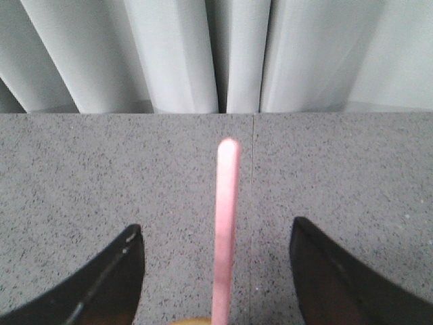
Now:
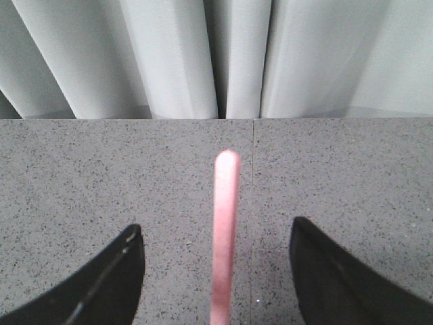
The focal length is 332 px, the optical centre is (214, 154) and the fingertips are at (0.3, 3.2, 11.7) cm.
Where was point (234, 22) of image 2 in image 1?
[234, 18]
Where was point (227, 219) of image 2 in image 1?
[228, 208]
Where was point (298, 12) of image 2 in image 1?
[297, 8]
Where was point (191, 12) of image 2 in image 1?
[192, 9]
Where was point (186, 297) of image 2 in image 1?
[188, 285]
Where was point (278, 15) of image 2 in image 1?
[277, 11]
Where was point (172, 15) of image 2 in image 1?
[174, 13]
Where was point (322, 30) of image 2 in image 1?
[320, 26]
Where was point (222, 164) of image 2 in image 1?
[224, 153]
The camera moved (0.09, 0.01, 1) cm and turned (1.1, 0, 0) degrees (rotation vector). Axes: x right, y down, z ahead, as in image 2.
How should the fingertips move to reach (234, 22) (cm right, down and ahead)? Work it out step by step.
In image 1: (234, 18)
Lens distortion: small
With the camera's turn undone = (234, 18) rotated by (-1.1, 0, 0) degrees = (234, 25)
Disparity in y = 25 - 22 = 3 px, too small to triangulate
Estimated depth ~ 31.4 cm
Right of the camera = (x - centre x) * depth / focal length = (234 - 214) * 31.4 / 332 = 1.9 cm
Down from the camera = (y - centre y) * depth / focal length = (22 - 154) * 31.4 / 332 = -12.5 cm
From the fingertips = (right, down, depth) - fingertips = (1.9, -12.5, 31.4) - (0.3, 3.2, 11.7) = (1.6, -15.7, 19.7) cm
Between the fingers? no
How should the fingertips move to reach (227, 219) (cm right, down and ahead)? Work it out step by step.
In image 1: (228, 208)
Lens distortion: small
With the camera's turn undone = (228, 208) rotated by (-1.1, 0, 0) degrees = (228, 215)
Disparity in y = 215 - 219 = -4 px, too small to triangulate
Estimated depth ~ 12.2 cm
Right of the camera = (x - centre x) * depth / focal length = (227 - 214) * 12.2 / 332 = 0.5 cm
Down from the camera = (y - centre y) * depth / focal length = (219 - 154) * 12.2 / 332 = 2.4 cm
From the fingertips = (right, down, depth) - fingertips = (0.5, 2.4, 12.2) - (0.3, 3.2, 11.7) = (0.2, -0.8, 0.5) cm
Between the fingers? maybe
